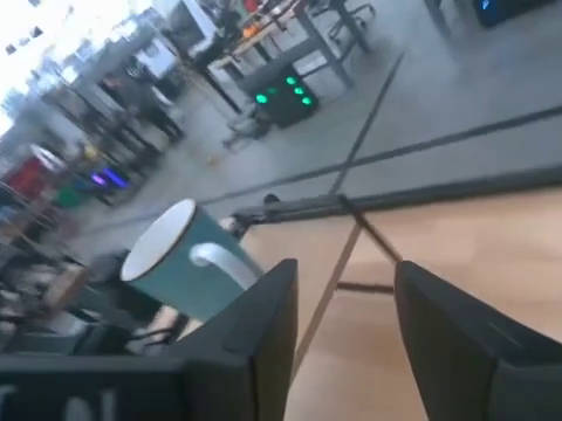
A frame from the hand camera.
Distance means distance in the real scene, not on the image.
Going straight from the spot at pixel x=90, y=119 to the spot at pixel x=170, y=112 covers 0.8 metres.
Ranking the spot at pixel x=170, y=112 and the spot at pixel x=374, y=349 by depth, the farther comes out as the spot at pixel x=170, y=112.
Of the spot at pixel x=160, y=195 and the spot at pixel x=255, y=324, the one sitting further away is the spot at pixel x=160, y=195.
The straight-line distance between the spot at pixel x=160, y=195 and the spot at pixel x=548, y=112 is 3.9 metres.
Seen from the camera, the spot at pixel x=90, y=119 lies at a depth of 4.4 metres.
